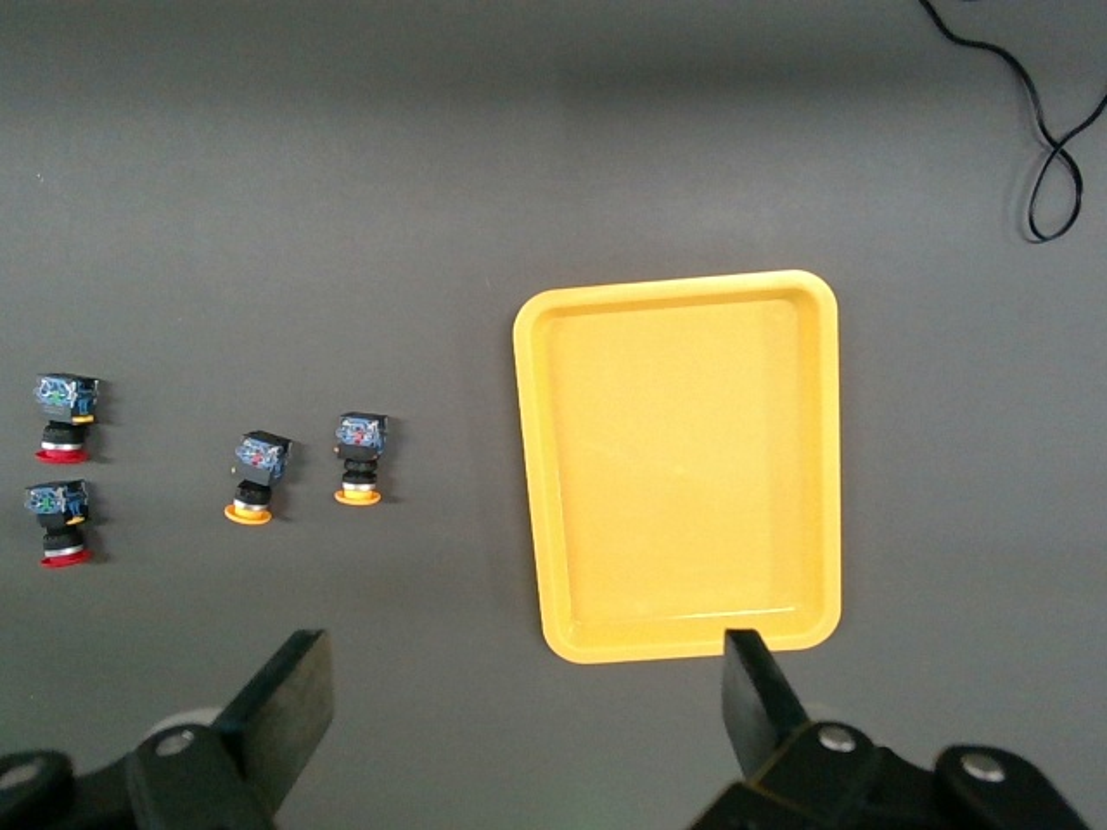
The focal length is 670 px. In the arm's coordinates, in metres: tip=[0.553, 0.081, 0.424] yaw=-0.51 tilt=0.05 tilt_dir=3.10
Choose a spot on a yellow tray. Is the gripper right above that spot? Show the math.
Yellow tray: pixel (684, 457)
Going straight down, the gripper lands at: (564, 417)
Error right in the image ≈ 0.106 m
Error up in the image ≈ -0.037 m
Image right, in the arm's axes = (cos(yaw), sin(yaw)) = (cos(-0.51), sin(-0.51)) = (0.873, -0.488)
Image up, in the arm's axes = (-sin(yaw), cos(yaw)) = (0.488, 0.873)
Move = error right × image right + error up × image up = 0.106 × (0.873, -0.488) + (-0.037) × (0.488, 0.873) = (0.074, -0.084) m
Goal = tip + move = (0.553, 0.081) + (0.074, -0.084) = (0.627, -0.003) m
Distance to move = √(0.074² + (-0.084)²) = 0.112 m
Lined up (within 0.02 m)? 0.112 ≥ 0.02, so no
